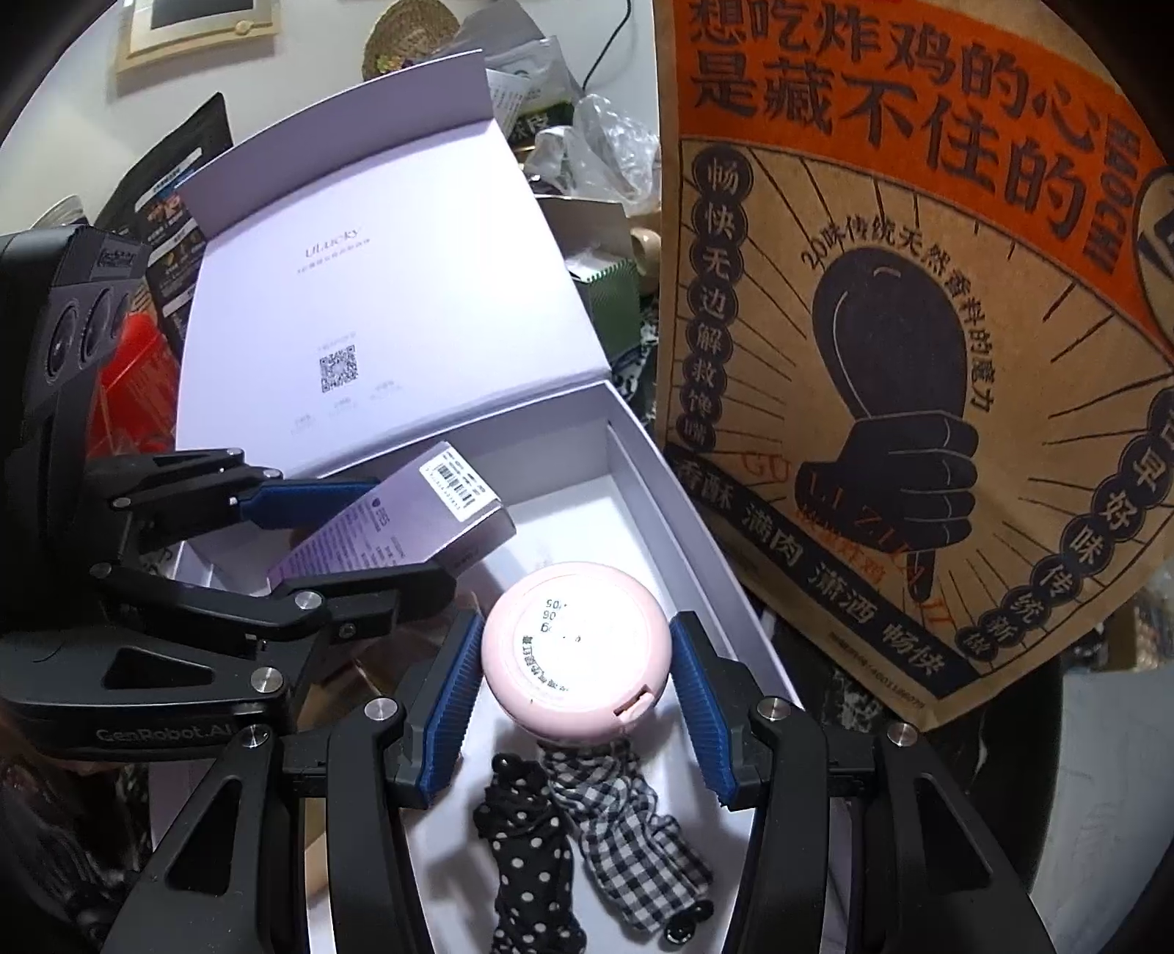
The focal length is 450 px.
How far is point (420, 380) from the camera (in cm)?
17.3
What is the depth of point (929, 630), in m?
0.098
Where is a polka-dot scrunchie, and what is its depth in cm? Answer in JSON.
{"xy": [519, 823], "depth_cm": 10.4}
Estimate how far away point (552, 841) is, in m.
0.102
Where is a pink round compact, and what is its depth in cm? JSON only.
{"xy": [577, 647], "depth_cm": 10.4}
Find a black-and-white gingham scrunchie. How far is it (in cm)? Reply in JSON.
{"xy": [637, 856], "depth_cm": 9.1}
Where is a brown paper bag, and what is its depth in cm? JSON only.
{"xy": [915, 419], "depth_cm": 7.9}
